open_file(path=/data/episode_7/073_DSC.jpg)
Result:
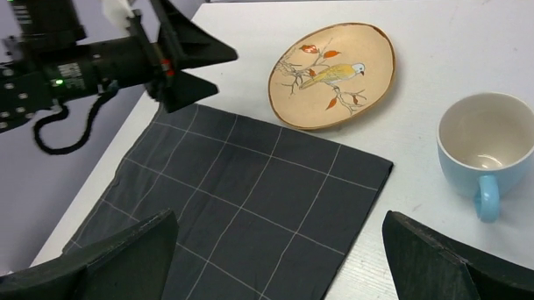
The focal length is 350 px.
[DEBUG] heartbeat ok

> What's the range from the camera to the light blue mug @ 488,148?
From where the picture was taken, the light blue mug @ 488,148 is about 37.7 cm away.
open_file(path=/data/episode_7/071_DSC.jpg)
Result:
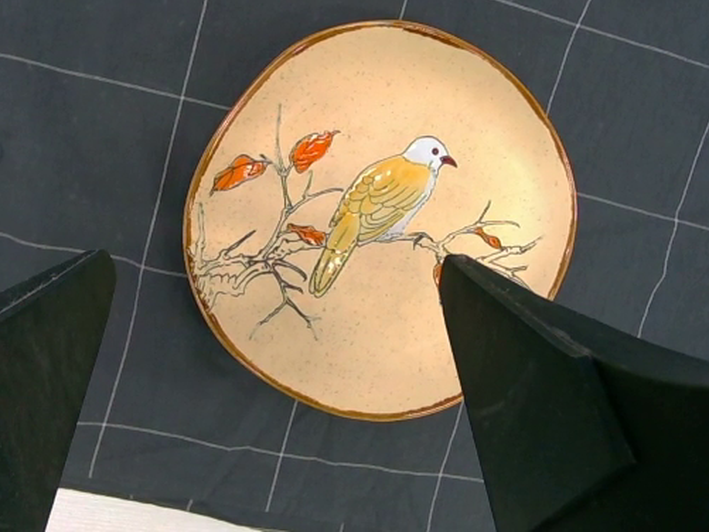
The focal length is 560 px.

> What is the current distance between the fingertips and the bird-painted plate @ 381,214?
The bird-painted plate @ 381,214 is located 14.9 cm from the end effector's fingertips.
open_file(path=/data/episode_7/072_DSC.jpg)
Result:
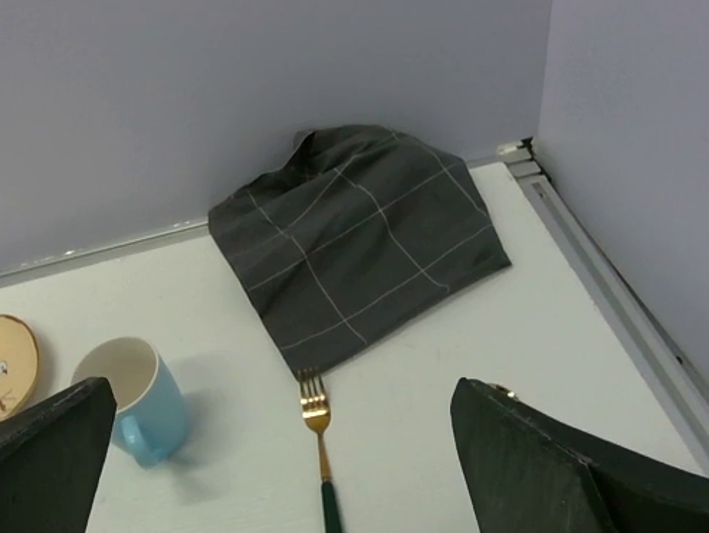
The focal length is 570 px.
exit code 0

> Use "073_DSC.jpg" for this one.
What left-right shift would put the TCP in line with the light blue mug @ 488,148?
Taken left-right from the claw, the light blue mug @ 488,148 is located 23.1 cm right.
